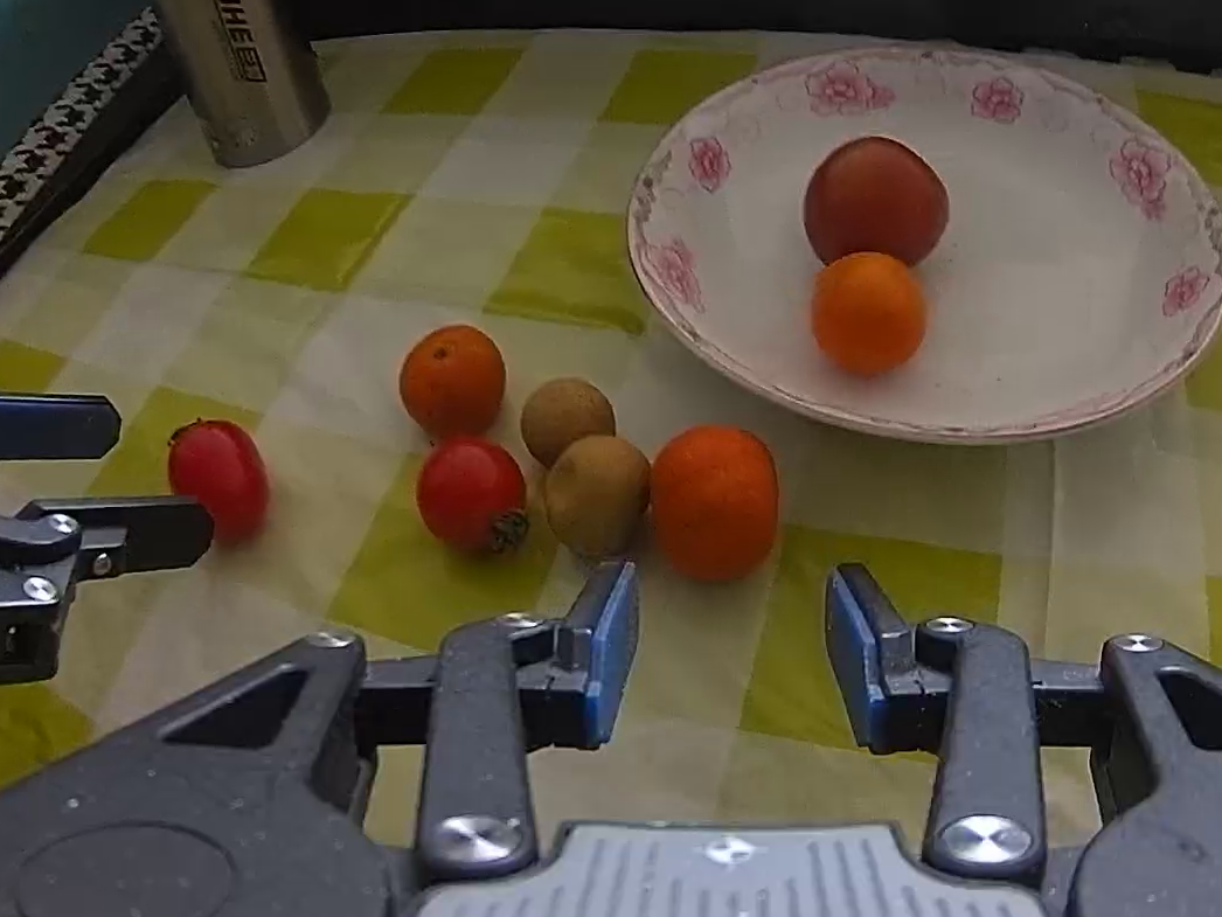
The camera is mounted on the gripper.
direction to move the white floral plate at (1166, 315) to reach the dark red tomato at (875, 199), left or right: left
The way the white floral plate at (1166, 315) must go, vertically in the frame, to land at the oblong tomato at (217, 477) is down.
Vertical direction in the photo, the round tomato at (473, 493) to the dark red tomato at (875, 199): up.
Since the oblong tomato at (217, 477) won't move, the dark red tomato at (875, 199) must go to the left in the image to meet it.
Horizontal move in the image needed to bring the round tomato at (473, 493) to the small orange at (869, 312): right.
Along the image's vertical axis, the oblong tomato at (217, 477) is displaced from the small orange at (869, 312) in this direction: down.
